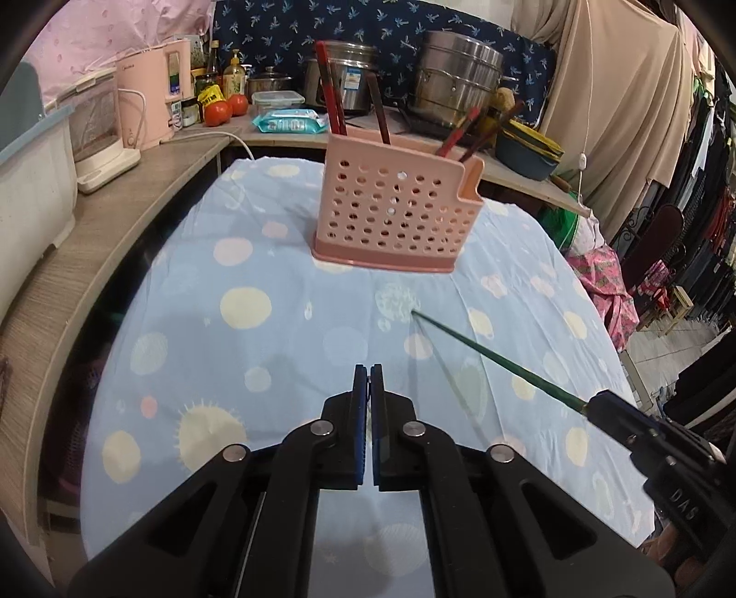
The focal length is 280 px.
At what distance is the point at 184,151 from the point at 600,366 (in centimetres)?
79.7

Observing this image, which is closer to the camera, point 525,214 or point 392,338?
point 392,338

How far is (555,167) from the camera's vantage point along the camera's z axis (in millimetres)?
693

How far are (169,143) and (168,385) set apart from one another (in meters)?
0.543

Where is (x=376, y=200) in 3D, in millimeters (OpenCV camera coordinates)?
(8, -99, 273)

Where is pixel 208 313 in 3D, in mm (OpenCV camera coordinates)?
(-157, 14, 245)

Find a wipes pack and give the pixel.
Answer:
[289, 119]

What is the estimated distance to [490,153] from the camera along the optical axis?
0.813 metres

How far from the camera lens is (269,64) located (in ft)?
2.650

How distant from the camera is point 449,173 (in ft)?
0.834

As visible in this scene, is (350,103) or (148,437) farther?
(350,103)

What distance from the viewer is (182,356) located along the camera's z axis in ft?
0.688

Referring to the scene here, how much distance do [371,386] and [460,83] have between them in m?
0.857

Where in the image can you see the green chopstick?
[496,358]

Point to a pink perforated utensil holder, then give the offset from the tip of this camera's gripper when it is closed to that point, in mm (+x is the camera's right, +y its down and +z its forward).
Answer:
[395, 215], offset (29, -121, 157)

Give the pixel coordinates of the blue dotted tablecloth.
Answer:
(258, 349)

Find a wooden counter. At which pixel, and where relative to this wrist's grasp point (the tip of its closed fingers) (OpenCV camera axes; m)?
(138, 184), offset (-0.366, -0.216, 0.179)

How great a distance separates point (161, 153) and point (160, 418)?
0.511 metres

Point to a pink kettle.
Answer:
(152, 97)

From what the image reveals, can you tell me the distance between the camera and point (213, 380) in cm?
20.5

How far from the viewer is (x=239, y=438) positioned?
0.181 meters

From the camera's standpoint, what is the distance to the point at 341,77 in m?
0.659

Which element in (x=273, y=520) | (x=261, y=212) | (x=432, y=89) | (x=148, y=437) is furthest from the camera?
(x=432, y=89)
